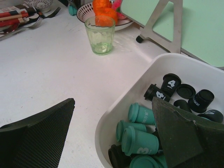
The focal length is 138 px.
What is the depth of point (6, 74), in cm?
32.3
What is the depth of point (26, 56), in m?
0.365
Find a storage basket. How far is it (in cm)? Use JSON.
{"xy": [164, 66], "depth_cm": 28.1}
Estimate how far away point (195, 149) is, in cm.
7.0
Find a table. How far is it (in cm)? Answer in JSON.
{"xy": [52, 70], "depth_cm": 33.2}
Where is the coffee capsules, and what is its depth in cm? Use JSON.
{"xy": [139, 139], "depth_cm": 16.7}
